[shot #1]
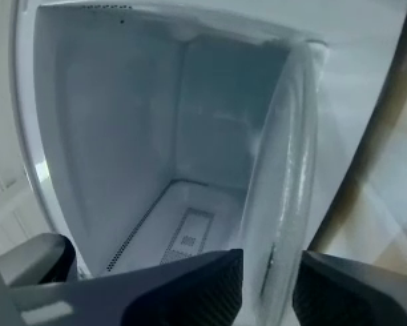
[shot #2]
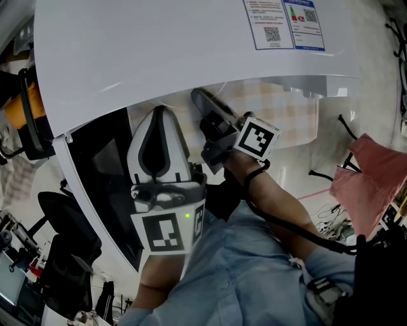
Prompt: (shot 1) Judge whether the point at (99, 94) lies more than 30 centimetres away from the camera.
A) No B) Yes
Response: A)

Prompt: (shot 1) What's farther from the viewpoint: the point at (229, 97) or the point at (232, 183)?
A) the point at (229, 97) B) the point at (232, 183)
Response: B)

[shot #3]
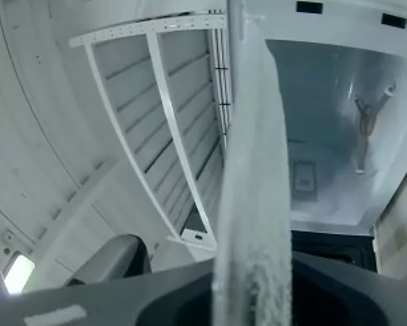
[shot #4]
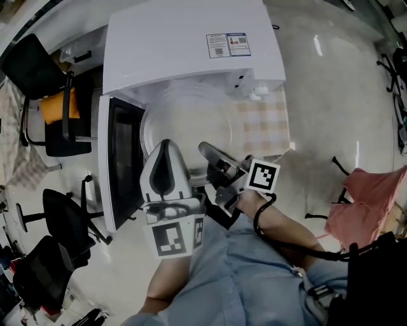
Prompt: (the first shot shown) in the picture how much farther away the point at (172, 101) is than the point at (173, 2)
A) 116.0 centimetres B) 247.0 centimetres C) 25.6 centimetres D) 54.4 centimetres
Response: C)

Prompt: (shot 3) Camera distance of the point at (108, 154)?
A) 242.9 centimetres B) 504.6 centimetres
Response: A)

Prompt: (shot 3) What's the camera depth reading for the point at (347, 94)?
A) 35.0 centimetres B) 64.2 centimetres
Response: A)

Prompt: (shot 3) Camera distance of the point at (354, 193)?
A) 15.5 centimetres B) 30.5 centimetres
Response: B)

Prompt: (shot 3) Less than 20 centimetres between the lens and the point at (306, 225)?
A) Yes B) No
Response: B)

